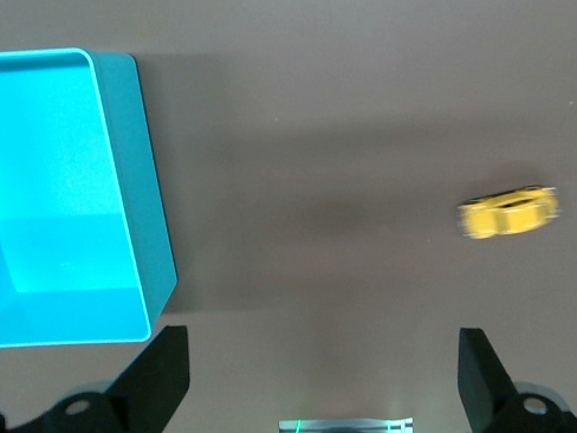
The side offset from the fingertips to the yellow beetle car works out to 18.9 cm right.
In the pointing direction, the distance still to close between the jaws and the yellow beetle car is 36.2 cm.
